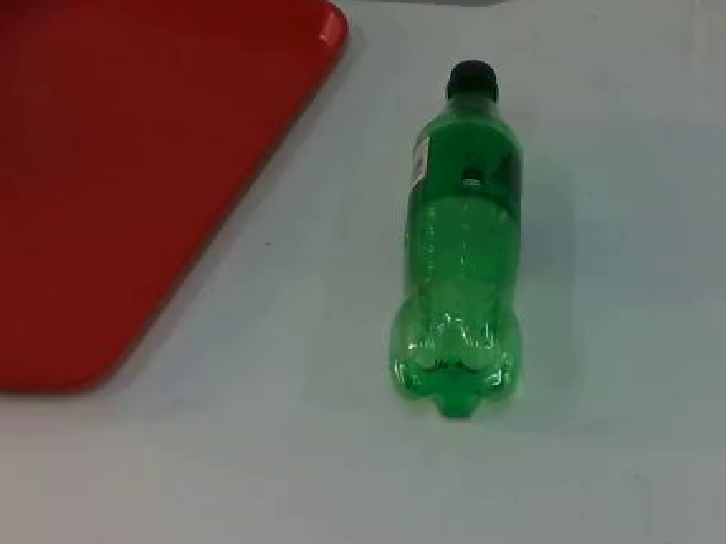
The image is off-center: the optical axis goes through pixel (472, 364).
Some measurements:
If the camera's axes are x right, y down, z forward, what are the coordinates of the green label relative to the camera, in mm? (-2, -106, 516)
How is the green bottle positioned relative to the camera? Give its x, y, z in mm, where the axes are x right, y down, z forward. (-8, -11, 450)
